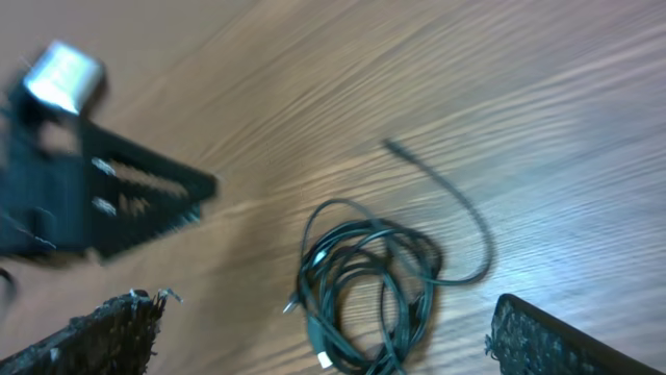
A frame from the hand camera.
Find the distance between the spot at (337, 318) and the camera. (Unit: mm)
306mm

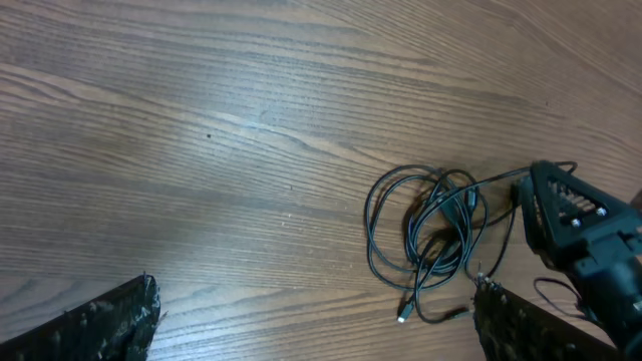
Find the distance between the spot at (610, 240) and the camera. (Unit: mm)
275mm

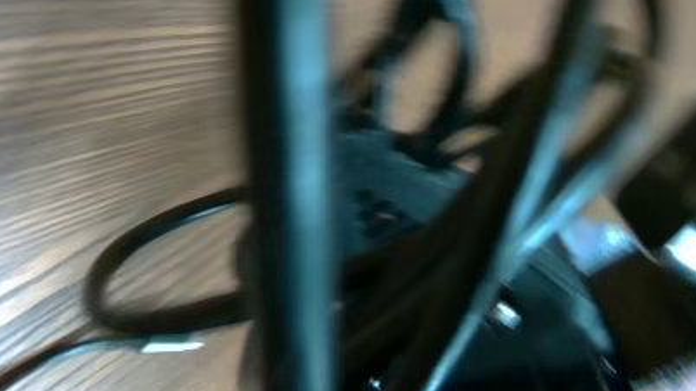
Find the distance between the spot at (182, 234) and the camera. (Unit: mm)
275mm

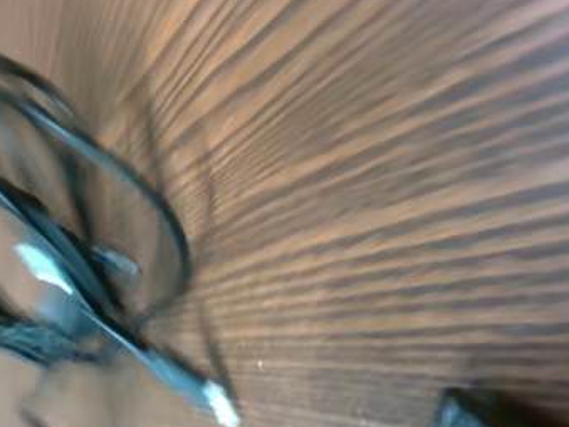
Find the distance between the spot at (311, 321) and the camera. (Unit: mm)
140mm

